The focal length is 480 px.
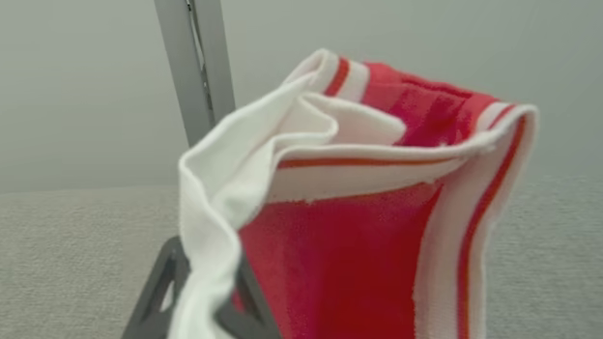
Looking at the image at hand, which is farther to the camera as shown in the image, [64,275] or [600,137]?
[600,137]

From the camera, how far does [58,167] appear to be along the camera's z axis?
0.66 m

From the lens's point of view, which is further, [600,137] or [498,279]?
[600,137]

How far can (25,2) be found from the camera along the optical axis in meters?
0.54

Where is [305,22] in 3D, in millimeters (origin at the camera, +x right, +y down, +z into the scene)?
(2, -166, 573)

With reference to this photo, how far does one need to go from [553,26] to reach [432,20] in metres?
0.12

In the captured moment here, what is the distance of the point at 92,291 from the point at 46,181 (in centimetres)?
47.2

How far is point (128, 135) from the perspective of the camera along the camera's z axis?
0.64 meters

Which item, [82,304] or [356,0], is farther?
[356,0]

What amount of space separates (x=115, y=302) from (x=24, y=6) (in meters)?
0.46

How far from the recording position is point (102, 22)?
1.839ft

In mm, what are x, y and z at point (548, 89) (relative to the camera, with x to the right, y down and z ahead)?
(264, -86, 606)

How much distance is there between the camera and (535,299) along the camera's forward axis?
247mm

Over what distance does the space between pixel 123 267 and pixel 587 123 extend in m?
0.55

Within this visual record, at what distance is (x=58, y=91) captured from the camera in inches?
23.80

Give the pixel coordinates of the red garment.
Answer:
(338,301)

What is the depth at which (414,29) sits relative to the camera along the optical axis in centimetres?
57.7

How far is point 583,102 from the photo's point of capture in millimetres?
611
